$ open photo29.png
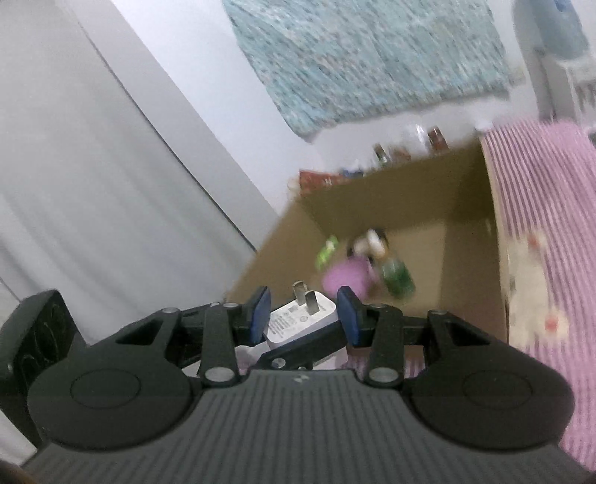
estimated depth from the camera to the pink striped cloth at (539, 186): 297 mm.
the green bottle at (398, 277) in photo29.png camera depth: 330 mm.
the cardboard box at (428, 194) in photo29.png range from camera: 365 mm.
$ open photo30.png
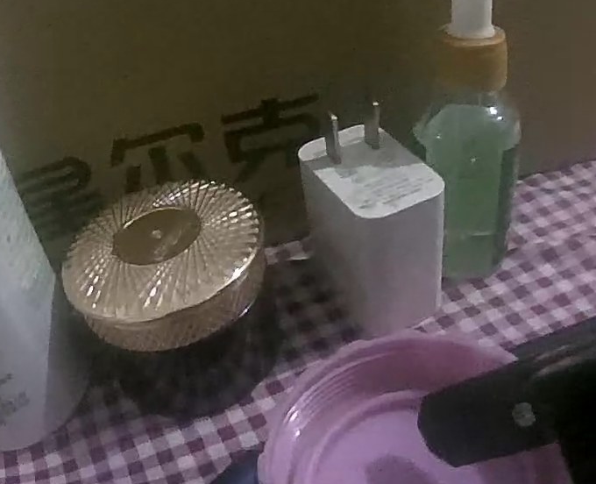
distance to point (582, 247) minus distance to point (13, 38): 51 mm.
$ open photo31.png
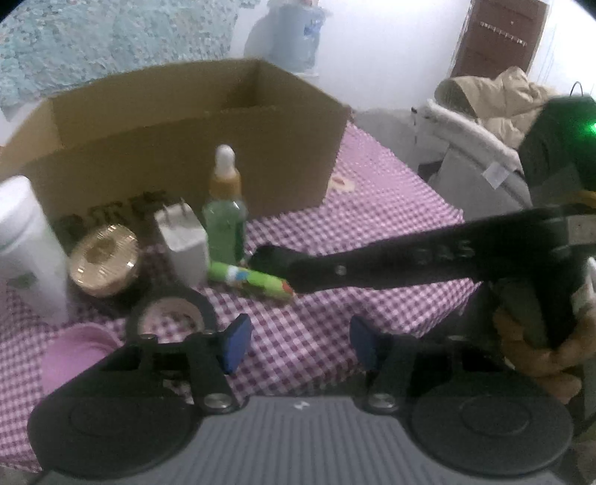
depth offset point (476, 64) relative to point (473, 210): 1240 mm.
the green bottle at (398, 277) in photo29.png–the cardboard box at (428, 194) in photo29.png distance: 130 mm.
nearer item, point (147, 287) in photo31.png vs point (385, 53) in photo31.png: Point (147, 287) in photo31.png.
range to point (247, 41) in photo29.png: 1221 mm.
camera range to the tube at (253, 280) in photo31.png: 201 mm.
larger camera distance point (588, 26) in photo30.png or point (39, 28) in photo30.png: Point (588, 26) in photo30.png.
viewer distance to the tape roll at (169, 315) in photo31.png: 182 mm.
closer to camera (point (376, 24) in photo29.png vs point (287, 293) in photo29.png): Point (287, 293) in photo29.png.
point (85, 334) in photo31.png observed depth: 141 mm.
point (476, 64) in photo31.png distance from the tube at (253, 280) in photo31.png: 3111 mm.
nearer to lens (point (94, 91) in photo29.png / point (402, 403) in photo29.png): Point (402, 403) in photo29.png.
